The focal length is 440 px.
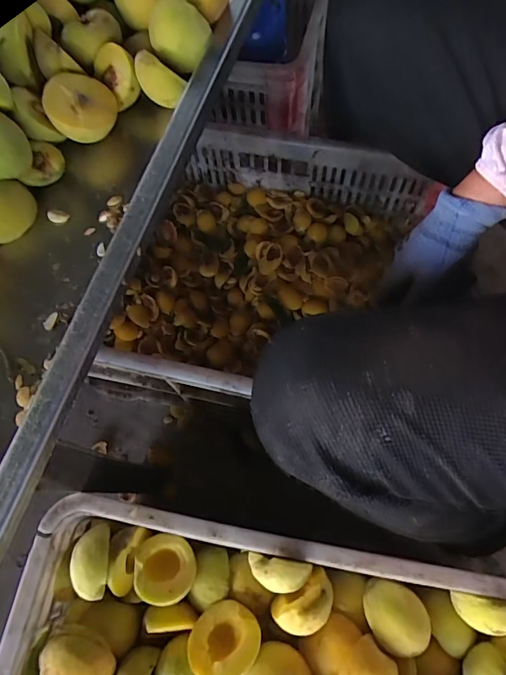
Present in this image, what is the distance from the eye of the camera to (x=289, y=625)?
0.392m

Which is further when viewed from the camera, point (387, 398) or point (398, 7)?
point (398, 7)

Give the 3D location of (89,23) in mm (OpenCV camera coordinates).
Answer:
(-161, -310, 429)

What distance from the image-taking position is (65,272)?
1.268 feet

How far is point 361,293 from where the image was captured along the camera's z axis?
59.0cm

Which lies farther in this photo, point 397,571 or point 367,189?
point 367,189

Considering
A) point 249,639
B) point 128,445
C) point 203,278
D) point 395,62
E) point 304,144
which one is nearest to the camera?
point 249,639

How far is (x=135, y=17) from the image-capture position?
458mm

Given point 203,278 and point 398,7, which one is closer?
point 398,7

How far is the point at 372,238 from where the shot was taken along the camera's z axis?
0.655 meters

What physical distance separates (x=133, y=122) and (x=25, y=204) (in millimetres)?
144

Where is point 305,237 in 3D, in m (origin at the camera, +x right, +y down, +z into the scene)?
(0.077, -0.145, 0.631)

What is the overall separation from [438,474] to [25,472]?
10.37 inches

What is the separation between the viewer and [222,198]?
675 mm

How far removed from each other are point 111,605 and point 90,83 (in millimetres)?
512

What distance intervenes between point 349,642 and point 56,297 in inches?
16.05

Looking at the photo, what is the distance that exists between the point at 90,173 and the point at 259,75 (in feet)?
1.060

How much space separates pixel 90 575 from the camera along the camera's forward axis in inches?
15.91

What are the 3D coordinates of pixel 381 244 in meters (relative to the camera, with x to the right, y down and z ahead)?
(0.193, -0.141, 0.657)

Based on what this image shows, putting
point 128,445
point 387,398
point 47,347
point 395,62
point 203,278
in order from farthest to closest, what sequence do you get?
point 128,445
point 203,278
point 395,62
point 47,347
point 387,398

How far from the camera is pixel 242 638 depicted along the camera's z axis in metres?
0.395

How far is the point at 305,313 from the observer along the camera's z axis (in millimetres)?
602

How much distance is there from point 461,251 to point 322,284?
0.728 feet
